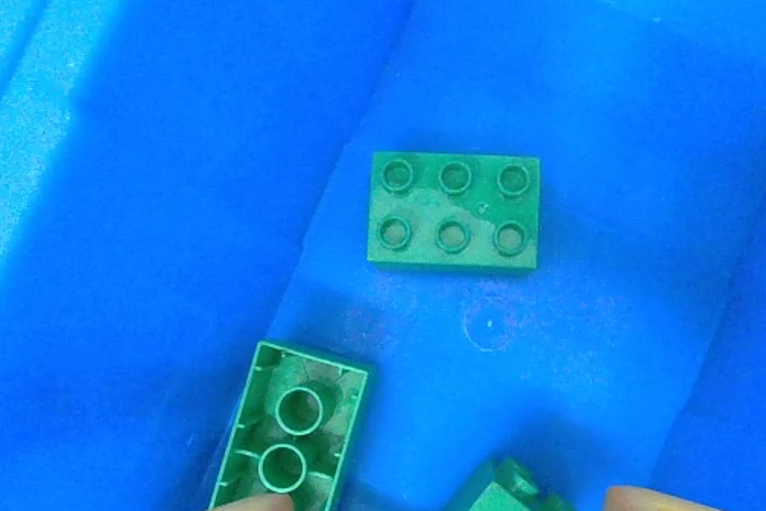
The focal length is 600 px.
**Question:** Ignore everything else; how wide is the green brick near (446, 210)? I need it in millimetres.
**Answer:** About 31 millimetres.

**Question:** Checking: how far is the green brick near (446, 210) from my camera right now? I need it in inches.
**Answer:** Roughly 6.6 inches.

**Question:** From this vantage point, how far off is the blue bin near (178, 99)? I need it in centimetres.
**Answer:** That's 10.0 centimetres.

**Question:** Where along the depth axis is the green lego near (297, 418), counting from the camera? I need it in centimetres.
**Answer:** Approximately 16.5 centimetres.

